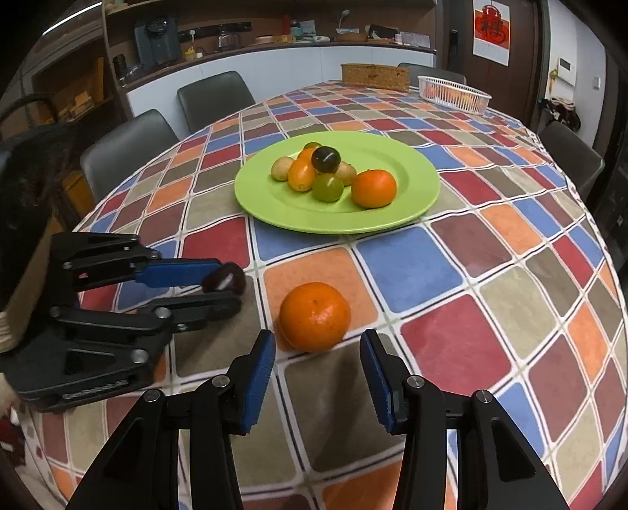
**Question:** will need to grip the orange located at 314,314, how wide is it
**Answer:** 3.9 cm

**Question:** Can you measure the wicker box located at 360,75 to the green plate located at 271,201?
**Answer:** 82.8 cm

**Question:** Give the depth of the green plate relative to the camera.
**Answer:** 22.1 cm

